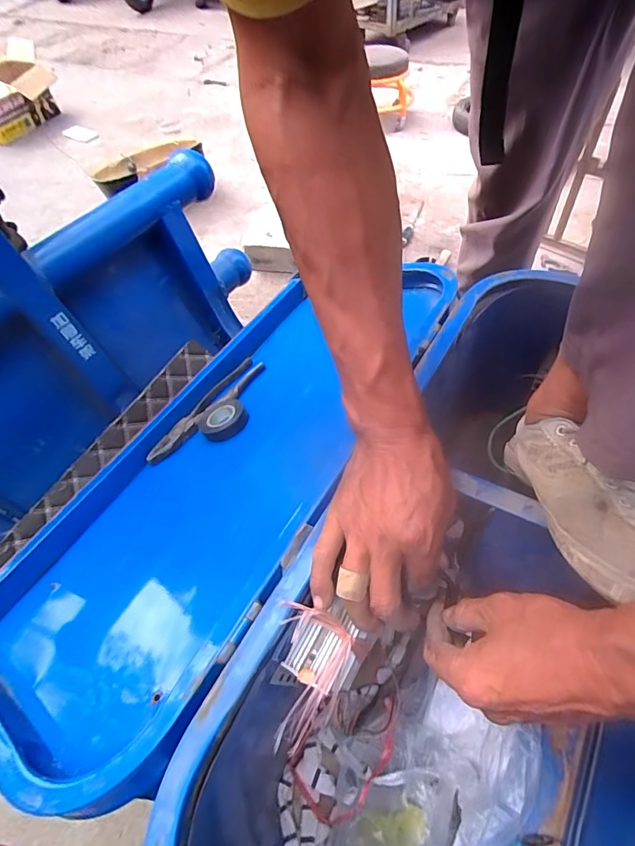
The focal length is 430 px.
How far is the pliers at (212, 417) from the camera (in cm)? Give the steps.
Edges: (157, 464), (261, 362)
Actual size across the view ≈ 19.9 cm
Size in the image = √((261 − 157)² + (464 − 362)²) = 146 px
Distance = focal length × actual size ÷ size in the image = 430 × 19.9 ÷ 146 = 58.6 cm
